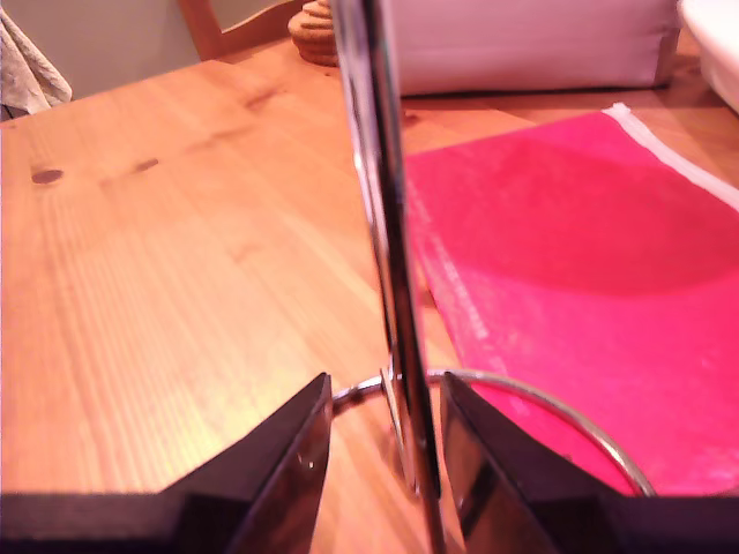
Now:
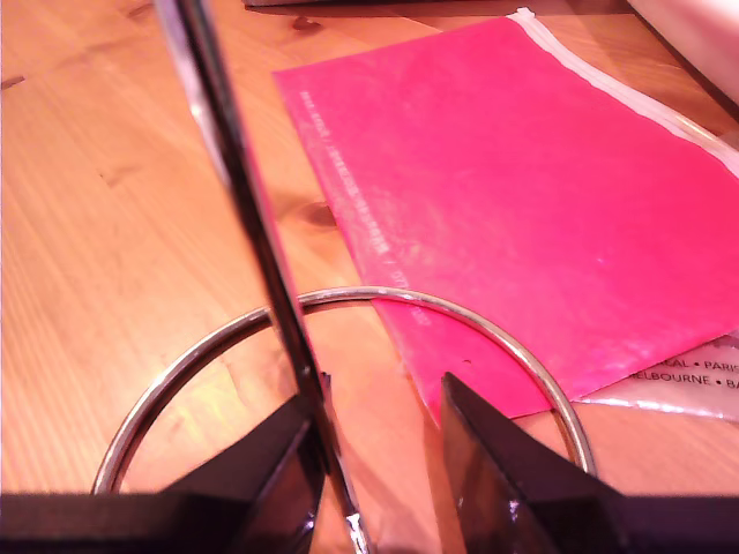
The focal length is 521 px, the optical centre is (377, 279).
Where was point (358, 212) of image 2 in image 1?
[458, 297]
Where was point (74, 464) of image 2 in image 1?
hidden
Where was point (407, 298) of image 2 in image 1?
[505, 385]
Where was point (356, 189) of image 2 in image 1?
[456, 274]
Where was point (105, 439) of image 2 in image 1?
hidden
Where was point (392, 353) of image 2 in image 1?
hidden
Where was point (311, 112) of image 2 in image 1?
[414, 199]
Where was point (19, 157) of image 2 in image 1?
[158, 233]
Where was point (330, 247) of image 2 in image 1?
[432, 328]
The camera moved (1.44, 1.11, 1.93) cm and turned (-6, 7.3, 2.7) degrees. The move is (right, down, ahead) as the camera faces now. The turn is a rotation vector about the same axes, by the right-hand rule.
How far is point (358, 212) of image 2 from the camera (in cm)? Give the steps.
In image 1: (458, 297)
Lens distortion: small
With the camera's turn undone = (458, 297) rotated by (6, -7.3, -2.7) degrees = (391, 240)
Parallax in x = 391 - 358 = 33 px
Pixels from centre = 391 - 377 = 14 px
Depth = (focal length * move right - pixels from centre * move ahead) / parallax = (521 * 1.44 - 14 * 1.93) / 33 = (750.24 - 27.02) / 33 = 723.22 / 33 = 21.9 cm
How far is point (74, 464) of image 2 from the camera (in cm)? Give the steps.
In image 1: hidden, so can't triangulate
Depth ~ 15.5 cm
